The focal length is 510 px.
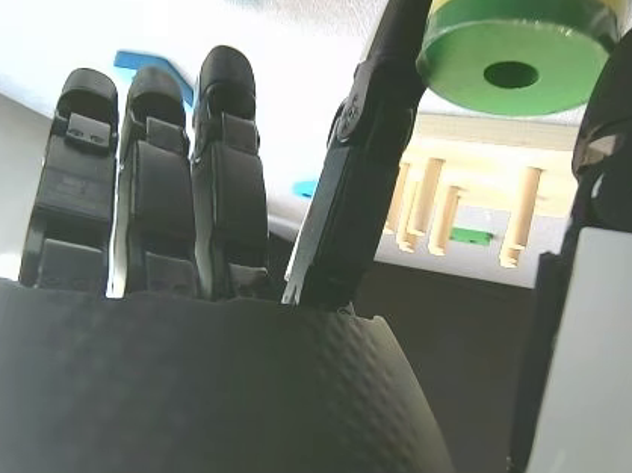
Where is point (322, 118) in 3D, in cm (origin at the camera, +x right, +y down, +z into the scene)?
(0.3, -5.7, 25.2)

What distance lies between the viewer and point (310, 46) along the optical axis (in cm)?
18.4

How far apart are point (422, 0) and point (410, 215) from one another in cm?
13.4

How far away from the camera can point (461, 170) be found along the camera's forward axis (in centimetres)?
25.1

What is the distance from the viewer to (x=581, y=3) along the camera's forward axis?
0.085 meters

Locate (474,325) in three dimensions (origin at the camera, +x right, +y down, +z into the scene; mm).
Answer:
(250, 141, 781)

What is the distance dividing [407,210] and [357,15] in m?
0.121

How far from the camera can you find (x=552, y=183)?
23.9cm

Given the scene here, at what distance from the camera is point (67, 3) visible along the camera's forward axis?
0.191 m

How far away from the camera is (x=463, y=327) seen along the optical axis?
2.575ft

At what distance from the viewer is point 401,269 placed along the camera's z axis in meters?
0.833

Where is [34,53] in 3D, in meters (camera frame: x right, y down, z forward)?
(-0.133, -0.086, 0.247)

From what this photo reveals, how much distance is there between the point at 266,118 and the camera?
0.271 meters

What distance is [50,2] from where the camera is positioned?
0.633 feet
